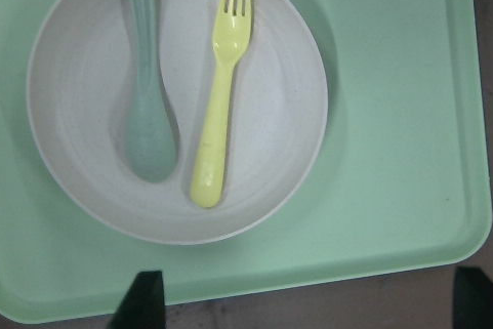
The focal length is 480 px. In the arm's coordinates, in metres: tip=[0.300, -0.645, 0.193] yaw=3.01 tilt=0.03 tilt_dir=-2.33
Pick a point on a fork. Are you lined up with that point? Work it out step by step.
Fork: pixel (233, 24)
Spot straight below the gripper: (285, 171)
Offset right in the image ~ -0.033 m
Offset up in the image ~ 0.104 m
Image right, in the arm's axes = (cos(yaw), sin(yaw)) = (cos(3.01), sin(3.01)) = (-0.991, 0.131)
Image up, in the arm's axes = (-sin(yaw), cos(yaw)) = (-0.131, -0.991)
Move = offset right * image right + offset up * image up = -0.033 * (-0.991, 0.131) + 0.104 * (-0.131, -0.991) = (0.019, -0.107) m
Target = tip + move = (0.300, -0.645) + (0.019, -0.107) = (0.319, -0.752) m
Length of the move = sqrt(0.019**2 + (-0.107)**2) = 0.109 m
Lined up (within 0.02 m)? 0.109 >= 0.02, so no
